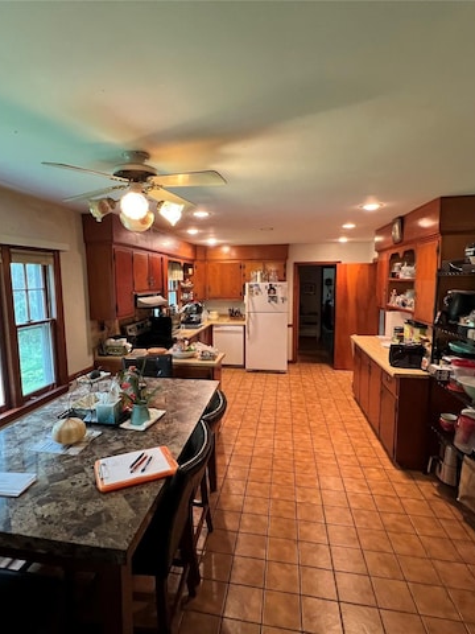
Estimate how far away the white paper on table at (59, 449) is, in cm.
167.8
